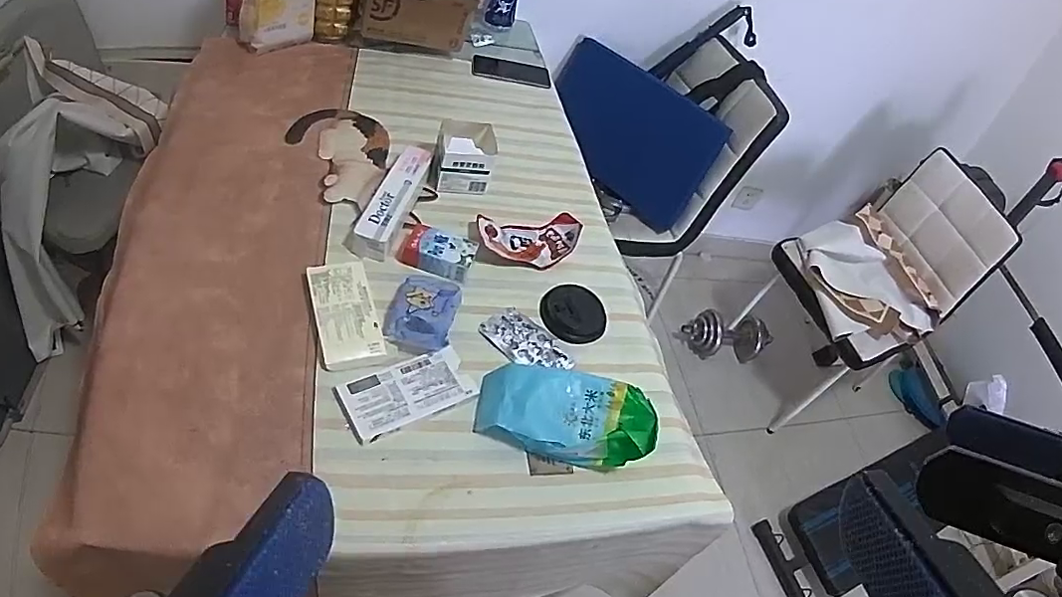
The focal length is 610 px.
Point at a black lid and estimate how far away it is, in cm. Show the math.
Location: (573, 310)
Edge pixels: (539, 314), (606, 314)
Span in the image = 606 - 539 = 67 px
True span ≈ 9.1 cm
Depth = focal length × true span / span in the image = 610 × 9.1 / 67 = 82.9 cm
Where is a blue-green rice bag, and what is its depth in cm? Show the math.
Location: (571, 418)
Edge pixels: (478, 398), (657, 436)
Span in the image = √((657 - 478)² + (436 - 398)²) = 183 px
True span ≈ 20.2 cm
Depth = focal length × true span / span in the image = 610 × 20.2 / 183 = 67.3 cm
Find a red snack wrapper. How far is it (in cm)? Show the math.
Location: (527, 239)
Edge pixels: (477, 243), (578, 240)
Span in the image = √((578 - 477)² + (243 - 240)²) = 101 px
True span ≈ 15.1 cm
Depth = focal length × true span / span in the image = 610 × 15.1 / 101 = 91.2 cm
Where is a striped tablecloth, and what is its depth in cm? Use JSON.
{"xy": [422, 507], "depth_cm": 57.7}
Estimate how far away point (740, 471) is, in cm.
173.6
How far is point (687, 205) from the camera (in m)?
1.492
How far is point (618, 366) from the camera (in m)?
0.793
